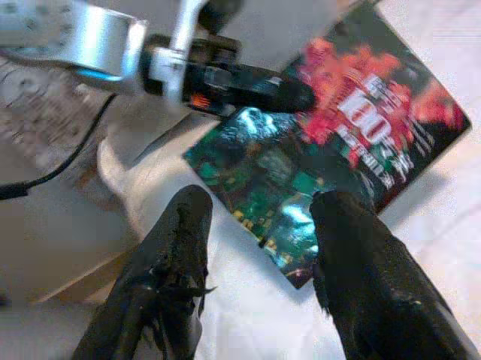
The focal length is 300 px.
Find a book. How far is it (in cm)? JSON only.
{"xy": [383, 119], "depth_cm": 24.7}
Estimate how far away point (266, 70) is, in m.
0.230
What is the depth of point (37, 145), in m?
0.517
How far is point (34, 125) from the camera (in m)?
0.499
